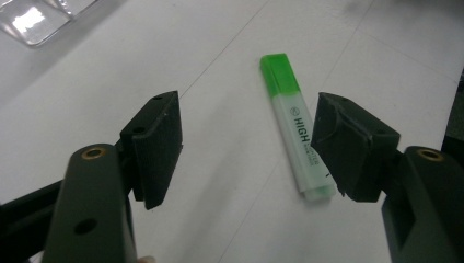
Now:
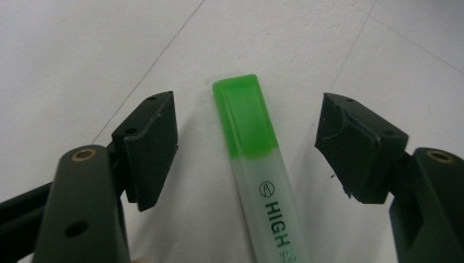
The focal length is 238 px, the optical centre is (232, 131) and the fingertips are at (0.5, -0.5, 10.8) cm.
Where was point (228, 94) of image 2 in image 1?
[271, 62]
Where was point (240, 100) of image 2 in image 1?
[278, 65]
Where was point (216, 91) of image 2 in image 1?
[262, 63]
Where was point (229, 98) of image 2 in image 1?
[272, 64]
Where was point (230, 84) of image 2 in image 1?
[272, 57]
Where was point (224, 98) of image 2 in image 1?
[269, 64]
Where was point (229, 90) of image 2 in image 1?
[271, 59]
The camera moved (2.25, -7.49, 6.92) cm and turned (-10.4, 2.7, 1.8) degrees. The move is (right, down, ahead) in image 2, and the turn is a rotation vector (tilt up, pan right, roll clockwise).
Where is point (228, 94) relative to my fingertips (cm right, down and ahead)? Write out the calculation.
In image 1: (271, 62)
Lens distortion: small
With the camera's turn undone = (271, 62) rotated by (10.4, -2.7, -1.8) degrees = (259, 12)
Shift in y = 12 - 94 = -82 px
Pixels from centre = 12 - 131 = -119 px
Depth = (focal length · move down - pixels from centre · move ahead) / shift = (238 · (-7.49) - (-119) · 6.92) / (-82) = (-1782.62 - (-823.48)) / (-82) = -959.14 / (-82) = 11.7 cm
Right of the camera = (x - centre x) · depth / focal length = (228 - 232) · 11.7 / 238 = -0.2 cm
Down from the camera = (y - centre y) · depth / focal length = (94 - 131) · 11.7 / 238 = -1.8 cm
Offset = (right, down, depth) - fingertips = (-0.2, -1.8, 11.7) - (0.5, -0.5, 10.8) = (-0.7, -1.3, 0.9) cm
Between the fingers? maybe
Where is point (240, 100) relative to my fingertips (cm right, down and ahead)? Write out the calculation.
In image 1: (278, 65)
Lens distortion: small
With the camera's turn undone = (278, 65) rotated by (10.4, -2.7, -1.8) degrees = (266, 15)
Shift in y = 15 - 100 = -85 px
Pixels from centre = 15 - 131 = -116 px
Depth = (focal length · move down - pixels from centre · move ahead) / shift = (238 · (-7.49) - (-116) · 6.92) / (-85) = (-1782.62 - (-802.72)) / (-85) = -979.9 / (-85) = 11.5 cm
Right of the camera = (x - centre x) · depth / focal length = (240 - 232) · 11.5 / 238 = 0.4 cm
Down from the camera = (y - centre y) · depth / focal length = (100 - 131) · 11.5 / 238 = -1.5 cm
Offset = (right, down, depth) - fingertips = (0.4, -1.5, 11.5) - (0.5, -0.5, 10.8) = (-0.1, -1.0, 0.7) cm
Between the fingers? maybe
